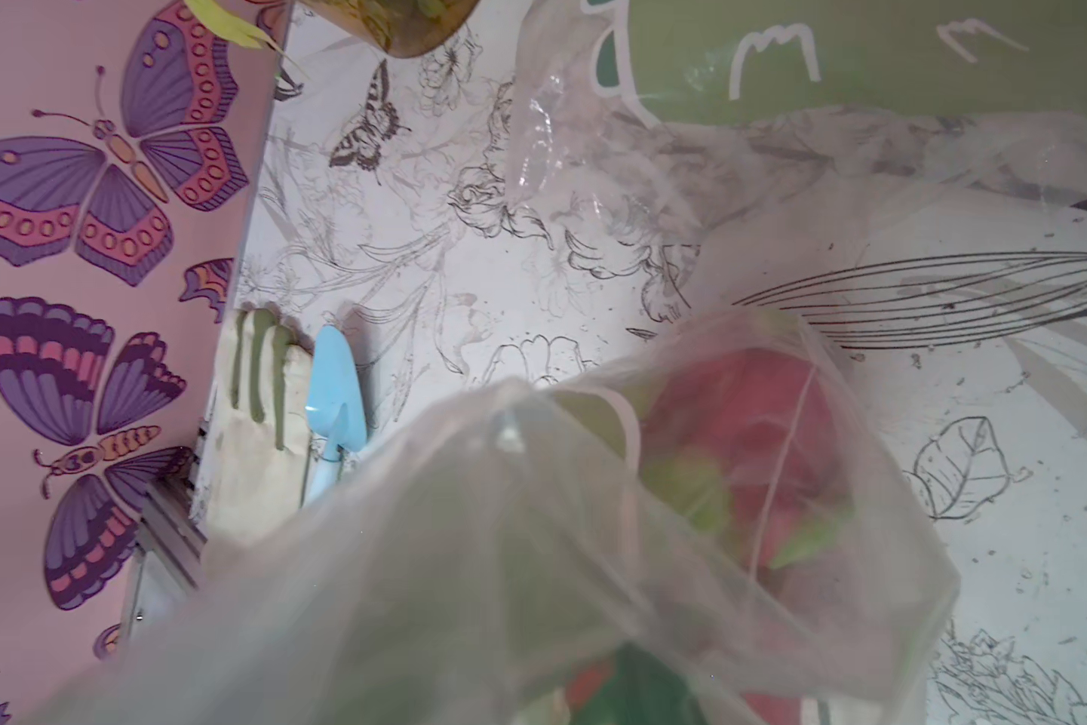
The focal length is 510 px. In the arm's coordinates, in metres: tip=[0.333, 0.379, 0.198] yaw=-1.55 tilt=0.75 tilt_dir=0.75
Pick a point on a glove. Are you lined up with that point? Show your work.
Glove: at (256, 405)
Spot straight below the gripper: (741, 481)
Gap right in the image ≈ -0.397 m
Gap up in the image ≈ 0.024 m
Image right, in the arm's axes = (cos(yaw), sin(yaw)) = (cos(-1.55), sin(-1.55)) = (0.021, -1.000)
Image up, in the arm's axes = (-sin(yaw), cos(yaw)) = (1.000, 0.021)
Move = gap right × image right + gap up × image up = -0.397 × (0.021, -1.000) + 0.024 × (1.000, 0.021) = (0.016, 0.398) m
New position = tip + move = (0.333, 0.379) + (0.016, 0.398) = (0.349, 0.777) m
Length of the move = √(0.016² + 0.398²) = 0.398 m
Lined up (within 0.02 m)? 0.398 ≥ 0.02, so no
